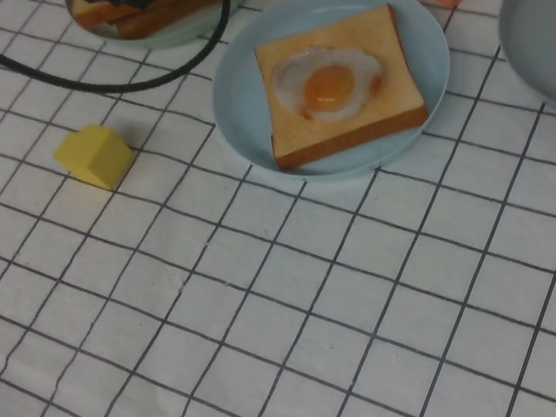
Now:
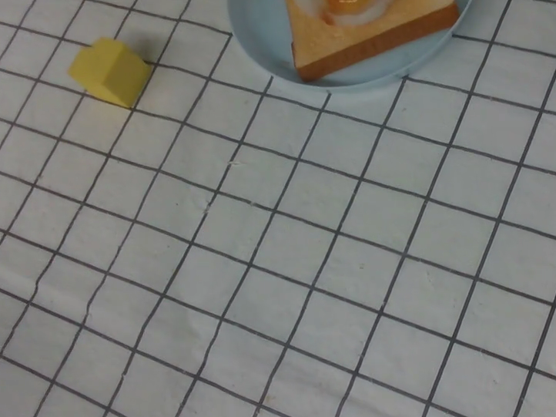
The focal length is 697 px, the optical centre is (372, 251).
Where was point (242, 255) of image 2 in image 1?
[215, 334]
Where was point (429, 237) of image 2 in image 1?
[397, 319]
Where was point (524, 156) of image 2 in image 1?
[488, 244]
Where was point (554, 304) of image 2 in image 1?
[517, 386]
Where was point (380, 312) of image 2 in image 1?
[349, 392]
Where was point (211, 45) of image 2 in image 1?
[194, 134]
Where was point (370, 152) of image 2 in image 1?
[343, 237]
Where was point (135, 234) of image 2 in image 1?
[108, 312]
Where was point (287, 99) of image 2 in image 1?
[265, 185]
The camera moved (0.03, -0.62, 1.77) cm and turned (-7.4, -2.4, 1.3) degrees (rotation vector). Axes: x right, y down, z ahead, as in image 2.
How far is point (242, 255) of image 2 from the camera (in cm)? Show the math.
Same point in image 1: (215, 334)
Lens distortion: small
Corrected for the turn = (215, 334) rotated by (7.4, 2.4, -1.3) degrees = (247, 246)
Disparity in y = 246 - 255 = -9 px, too small to triangulate
Depth by eye ≈ 48.1 cm
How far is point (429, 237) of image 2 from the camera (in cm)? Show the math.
Same point in image 1: (397, 319)
Lens distortion: small
Corrected for the turn = (397, 319) rotated by (7.4, 2.4, -1.3) degrees = (427, 228)
Disparity in y = 228 - 237 = -9 px, too small to triangulate
Depth by eye ≈ 45.0 cm
